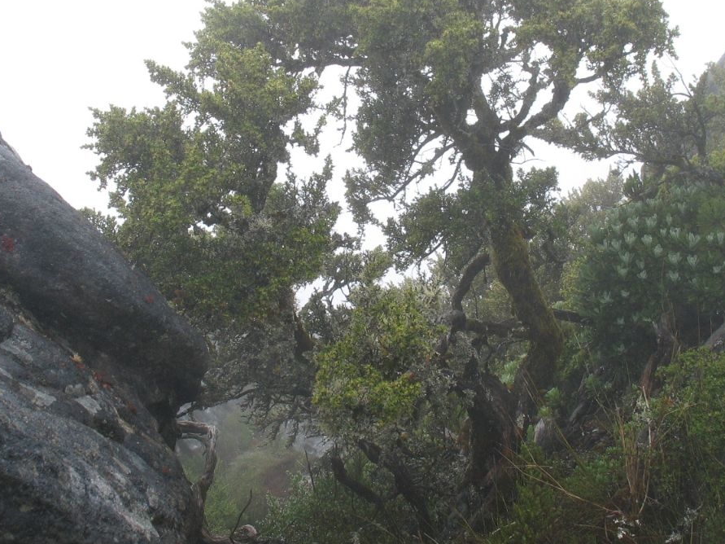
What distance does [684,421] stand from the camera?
6651 millimetres

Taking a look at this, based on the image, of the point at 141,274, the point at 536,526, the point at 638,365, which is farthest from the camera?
the point at 638,365

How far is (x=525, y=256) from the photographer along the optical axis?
40.0ft

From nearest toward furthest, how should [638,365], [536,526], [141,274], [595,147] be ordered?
[536,526], [141,274], [638,365], [595,147]

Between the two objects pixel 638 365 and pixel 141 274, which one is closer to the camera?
pixel 141 274

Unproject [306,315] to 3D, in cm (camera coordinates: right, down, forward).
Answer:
(-97, 74, 1020)

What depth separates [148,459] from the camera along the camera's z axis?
6.84m

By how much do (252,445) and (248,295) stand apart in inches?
953

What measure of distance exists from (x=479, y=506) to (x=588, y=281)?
17.0 ft

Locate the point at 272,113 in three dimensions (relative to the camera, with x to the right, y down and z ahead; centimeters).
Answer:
(-141, -250, 904)

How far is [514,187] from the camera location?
12.0m

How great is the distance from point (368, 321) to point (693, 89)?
13349 millimetres

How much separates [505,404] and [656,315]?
11.6 feet

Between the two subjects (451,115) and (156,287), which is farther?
(451,115)

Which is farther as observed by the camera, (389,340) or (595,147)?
(595,147)

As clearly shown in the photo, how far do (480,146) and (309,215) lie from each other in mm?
5421

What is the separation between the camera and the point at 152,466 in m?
6.81

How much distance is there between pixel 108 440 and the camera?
20.8 ft

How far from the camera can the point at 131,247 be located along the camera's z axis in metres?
8.30

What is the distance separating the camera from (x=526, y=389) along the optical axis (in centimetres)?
1197

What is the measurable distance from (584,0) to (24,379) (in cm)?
1179

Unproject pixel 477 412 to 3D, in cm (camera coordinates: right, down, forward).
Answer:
(186, 225, 945)

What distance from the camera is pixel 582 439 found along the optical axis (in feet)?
32.4
